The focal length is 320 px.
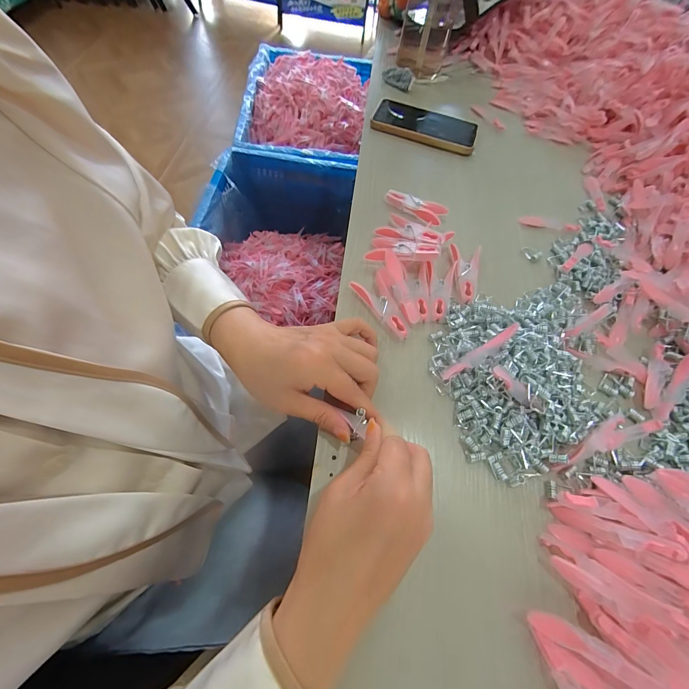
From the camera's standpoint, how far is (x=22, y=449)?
0.161m

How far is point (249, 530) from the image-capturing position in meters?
0.390

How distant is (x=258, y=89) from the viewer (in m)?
1.106

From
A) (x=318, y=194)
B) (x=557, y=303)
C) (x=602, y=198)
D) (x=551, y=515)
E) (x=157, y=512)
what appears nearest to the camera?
(x=157, y=512)

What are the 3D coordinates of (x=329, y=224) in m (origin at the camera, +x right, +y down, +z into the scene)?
(-0.053, -0.409, 1.110)

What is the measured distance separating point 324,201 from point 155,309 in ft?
3.029

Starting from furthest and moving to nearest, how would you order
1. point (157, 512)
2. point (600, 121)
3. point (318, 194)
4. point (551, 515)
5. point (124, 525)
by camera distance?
point (318, 194)
point (600, 121)
point (551, 515)
point (157, 512)
point (124, 525)

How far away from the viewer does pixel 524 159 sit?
48.8 cm

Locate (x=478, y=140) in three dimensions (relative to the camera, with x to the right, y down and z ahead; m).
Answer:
(0.193, -0.295, 0.471)

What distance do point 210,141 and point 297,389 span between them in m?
1.711

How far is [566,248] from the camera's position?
1.304 feet

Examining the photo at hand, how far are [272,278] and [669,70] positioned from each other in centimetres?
82.2

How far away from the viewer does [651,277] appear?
1.177 feet

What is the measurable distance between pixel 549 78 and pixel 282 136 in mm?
764

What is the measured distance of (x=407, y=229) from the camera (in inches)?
14.39

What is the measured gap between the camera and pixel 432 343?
1.058 feet

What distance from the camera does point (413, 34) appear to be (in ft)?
1.752

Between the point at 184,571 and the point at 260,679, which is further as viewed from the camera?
the point at 184,571

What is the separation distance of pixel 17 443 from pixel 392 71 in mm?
670

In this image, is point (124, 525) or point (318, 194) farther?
point (318, 194)

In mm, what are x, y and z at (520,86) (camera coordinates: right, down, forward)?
(311, -456, 574)

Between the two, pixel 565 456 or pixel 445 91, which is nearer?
pixel 565 456

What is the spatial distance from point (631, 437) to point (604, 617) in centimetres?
14.6
